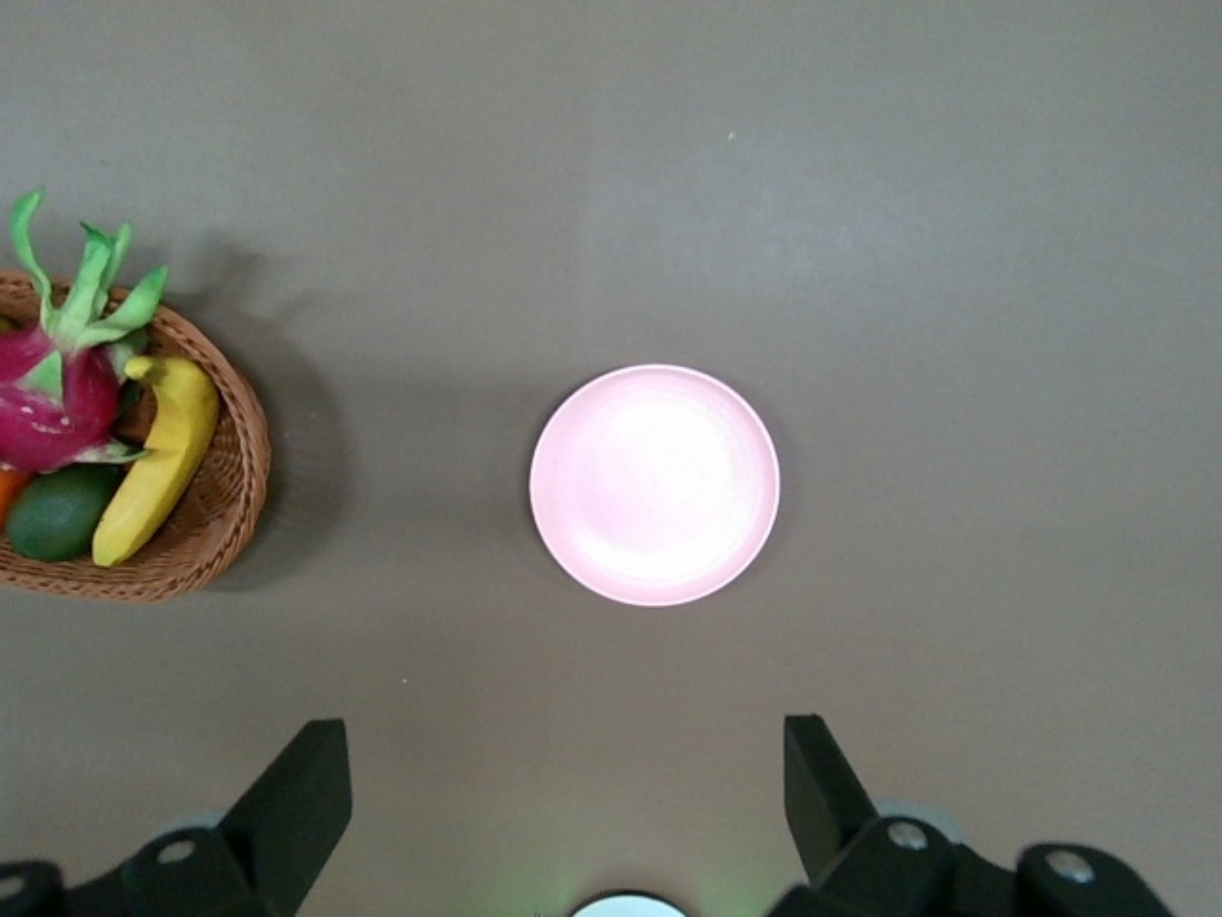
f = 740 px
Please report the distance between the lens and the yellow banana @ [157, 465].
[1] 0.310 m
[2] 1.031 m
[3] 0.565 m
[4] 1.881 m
3
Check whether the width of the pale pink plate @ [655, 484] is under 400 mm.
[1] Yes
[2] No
1
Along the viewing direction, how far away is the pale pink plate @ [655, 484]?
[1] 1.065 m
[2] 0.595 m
2
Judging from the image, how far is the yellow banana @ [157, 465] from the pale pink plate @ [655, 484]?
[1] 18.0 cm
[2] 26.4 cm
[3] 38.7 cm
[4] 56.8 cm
3
